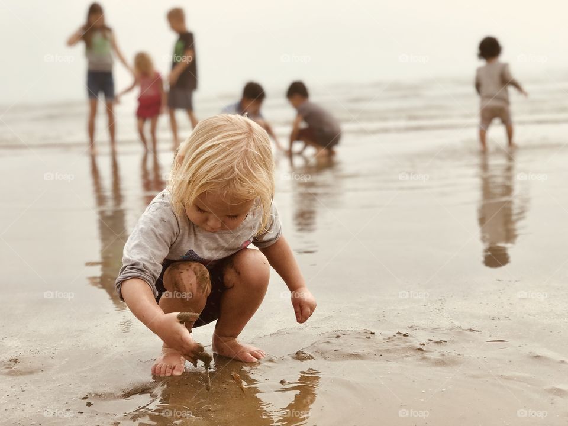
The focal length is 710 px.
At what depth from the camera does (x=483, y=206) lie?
5.15 m

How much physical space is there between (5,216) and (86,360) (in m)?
3.10

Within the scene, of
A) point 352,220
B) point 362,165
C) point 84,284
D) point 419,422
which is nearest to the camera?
point 419,422

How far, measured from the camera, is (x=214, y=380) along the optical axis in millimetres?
2426

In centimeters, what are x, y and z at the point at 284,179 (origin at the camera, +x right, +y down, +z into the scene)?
(1, -34, 719)

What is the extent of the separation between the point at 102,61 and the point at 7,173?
8.65 ft

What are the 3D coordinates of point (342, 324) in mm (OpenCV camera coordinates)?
(244, 462, 2924)

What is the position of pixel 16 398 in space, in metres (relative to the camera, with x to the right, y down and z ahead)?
(-0.87, 0.60, 2.29)

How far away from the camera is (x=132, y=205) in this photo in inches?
221

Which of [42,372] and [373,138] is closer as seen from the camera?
[42,372]

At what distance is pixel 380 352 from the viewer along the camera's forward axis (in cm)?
260

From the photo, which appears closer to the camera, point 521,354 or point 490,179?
point 521,354

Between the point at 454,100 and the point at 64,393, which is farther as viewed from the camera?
the point at 454,100

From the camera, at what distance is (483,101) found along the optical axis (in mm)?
9773

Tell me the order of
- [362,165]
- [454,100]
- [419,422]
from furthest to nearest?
[454,100] > [362,165] > [419,422]

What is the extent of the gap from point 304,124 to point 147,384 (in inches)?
321

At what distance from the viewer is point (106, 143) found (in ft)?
38.9

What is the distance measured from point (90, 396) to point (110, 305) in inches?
37.9

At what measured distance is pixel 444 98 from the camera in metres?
19.5

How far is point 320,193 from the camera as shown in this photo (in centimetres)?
616

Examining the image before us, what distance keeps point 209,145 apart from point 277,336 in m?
0.95

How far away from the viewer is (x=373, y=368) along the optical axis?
2.46m

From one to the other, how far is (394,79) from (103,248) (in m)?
22.9
